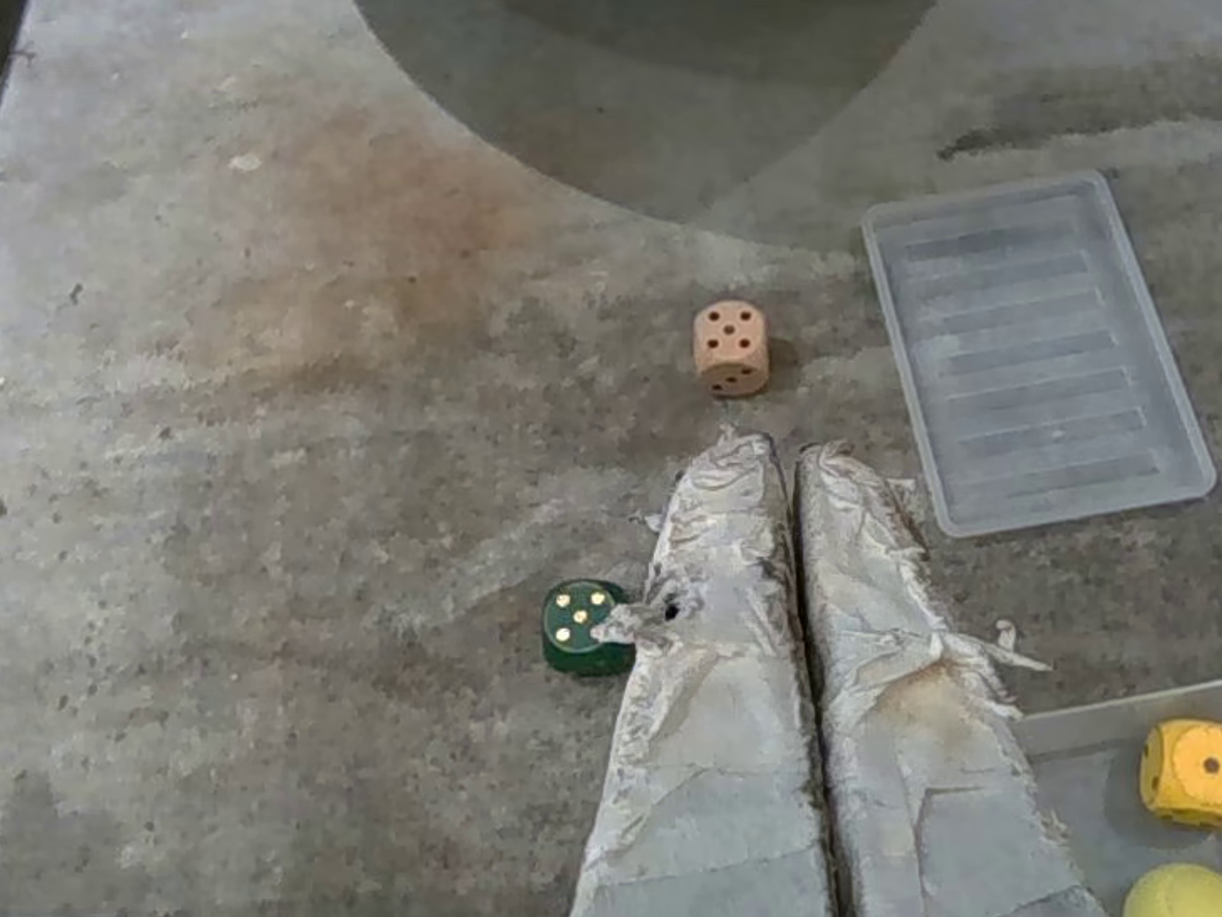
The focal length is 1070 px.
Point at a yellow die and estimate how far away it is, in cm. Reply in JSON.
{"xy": [1199, 771], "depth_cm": 59.4}
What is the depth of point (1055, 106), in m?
0.852
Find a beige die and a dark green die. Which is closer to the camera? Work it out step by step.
Beige die: at (731, 349), depth ~ 73.4 cm
Dark green die: at (582, 626), depth ~ 66.5 cm
Depths: 66.5 < 73.4
Closer: dark green die
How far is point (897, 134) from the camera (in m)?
0.854
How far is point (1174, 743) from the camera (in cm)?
60.3
